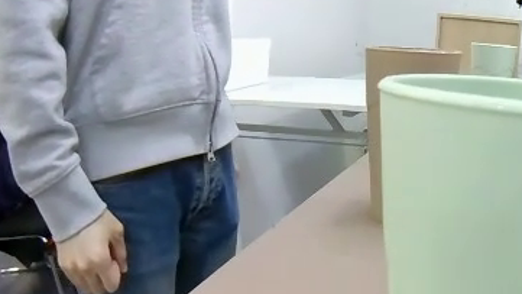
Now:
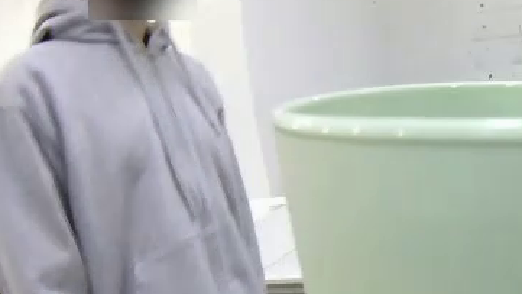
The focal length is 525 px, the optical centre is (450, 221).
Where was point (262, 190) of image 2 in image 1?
hidden
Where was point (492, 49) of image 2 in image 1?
out of view
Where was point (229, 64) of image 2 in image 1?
out of view
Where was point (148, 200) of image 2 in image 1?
out of view
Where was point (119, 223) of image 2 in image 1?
out of view
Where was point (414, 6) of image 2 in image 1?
out of view
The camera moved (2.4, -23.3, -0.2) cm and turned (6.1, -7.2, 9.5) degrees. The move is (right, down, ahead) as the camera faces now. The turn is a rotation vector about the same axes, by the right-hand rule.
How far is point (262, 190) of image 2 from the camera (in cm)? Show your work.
In image 1: hidden, so can't triangulate
Depth by eye ≈ 203.4 cm
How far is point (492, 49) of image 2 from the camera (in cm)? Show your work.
In image 1: out of view, so can't triangulate
Depth by eye ≈ 351.5 cm
